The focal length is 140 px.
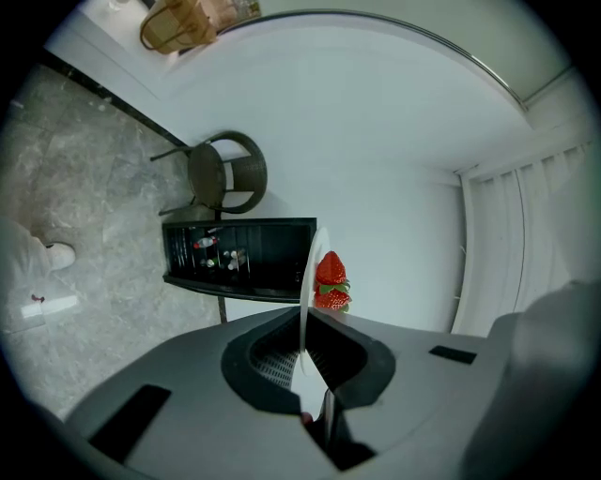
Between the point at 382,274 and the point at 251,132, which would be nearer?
the point at 251,132

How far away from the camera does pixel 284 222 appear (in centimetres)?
67.8

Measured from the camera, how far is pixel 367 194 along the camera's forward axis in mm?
1176

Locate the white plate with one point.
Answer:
(315,264)

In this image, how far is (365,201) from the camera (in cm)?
118.2

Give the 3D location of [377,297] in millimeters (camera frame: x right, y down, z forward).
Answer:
(721, 563, 1207)

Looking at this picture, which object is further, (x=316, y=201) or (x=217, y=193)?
(x=316, y=201)

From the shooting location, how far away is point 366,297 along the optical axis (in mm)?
1219

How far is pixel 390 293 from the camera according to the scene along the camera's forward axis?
1191 mm

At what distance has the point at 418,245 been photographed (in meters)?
1.149

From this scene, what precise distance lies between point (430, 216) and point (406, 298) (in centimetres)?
86.7

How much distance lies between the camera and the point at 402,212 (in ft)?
3.783

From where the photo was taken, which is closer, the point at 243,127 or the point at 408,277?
the point at 243,127

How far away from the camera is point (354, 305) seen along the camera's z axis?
123.1 cm

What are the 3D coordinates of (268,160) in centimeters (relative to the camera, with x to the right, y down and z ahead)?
(-30.4, -71.3, 117.1)

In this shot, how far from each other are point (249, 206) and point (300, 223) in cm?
52.2

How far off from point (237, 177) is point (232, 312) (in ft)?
4.380

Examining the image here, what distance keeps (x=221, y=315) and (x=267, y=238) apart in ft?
3.824
